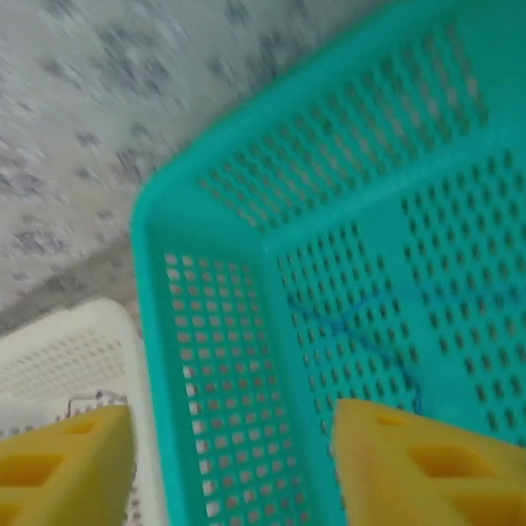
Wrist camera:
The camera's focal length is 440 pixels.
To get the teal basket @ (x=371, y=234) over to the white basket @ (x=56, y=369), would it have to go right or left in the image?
left
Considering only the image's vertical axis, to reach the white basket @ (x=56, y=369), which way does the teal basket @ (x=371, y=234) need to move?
down
